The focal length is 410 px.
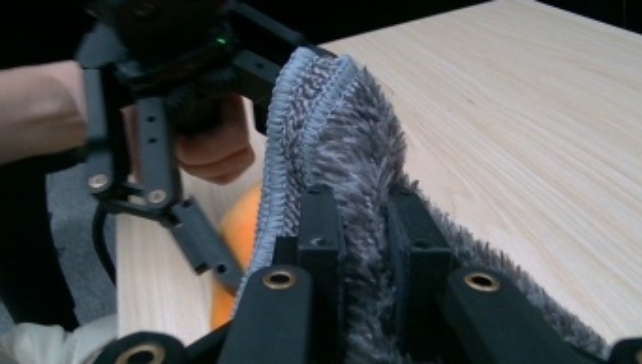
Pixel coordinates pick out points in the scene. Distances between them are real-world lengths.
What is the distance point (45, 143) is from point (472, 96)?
0.38 meters

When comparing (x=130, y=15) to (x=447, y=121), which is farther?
(x=447, y=121)

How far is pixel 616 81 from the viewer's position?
16.07 inches

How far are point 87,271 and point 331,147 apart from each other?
1.30m

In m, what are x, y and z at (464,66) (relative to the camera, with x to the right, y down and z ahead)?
(0.163, -0.131, 0.466)

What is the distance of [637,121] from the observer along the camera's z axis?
1.171 feet

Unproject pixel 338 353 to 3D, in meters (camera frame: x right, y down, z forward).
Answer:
(0.003, 0.032, 0.076)

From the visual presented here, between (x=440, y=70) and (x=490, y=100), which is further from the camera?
(x=440, y=70)

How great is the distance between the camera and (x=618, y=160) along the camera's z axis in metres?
0.32

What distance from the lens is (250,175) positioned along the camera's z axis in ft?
1.14

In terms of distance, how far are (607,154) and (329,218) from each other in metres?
0.34

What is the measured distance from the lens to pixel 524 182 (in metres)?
0.31

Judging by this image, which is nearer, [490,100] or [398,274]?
[398,274]

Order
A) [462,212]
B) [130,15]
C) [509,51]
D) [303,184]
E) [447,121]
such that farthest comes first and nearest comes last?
[509,51] > [447,121] > [462,212] > [130,15] > [303,184]

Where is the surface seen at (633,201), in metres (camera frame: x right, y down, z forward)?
(0.218, 0.014, 0.286)

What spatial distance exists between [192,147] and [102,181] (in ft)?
0.22

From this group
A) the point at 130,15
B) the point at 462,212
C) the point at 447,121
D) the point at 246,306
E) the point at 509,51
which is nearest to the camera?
the point at 246,306

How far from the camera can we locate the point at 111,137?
0.15 meters

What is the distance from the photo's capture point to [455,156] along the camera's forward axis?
343 mm

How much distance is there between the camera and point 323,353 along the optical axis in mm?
75

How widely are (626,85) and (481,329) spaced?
458 mm

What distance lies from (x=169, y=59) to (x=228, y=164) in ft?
0.24

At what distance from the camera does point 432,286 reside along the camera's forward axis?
72mm
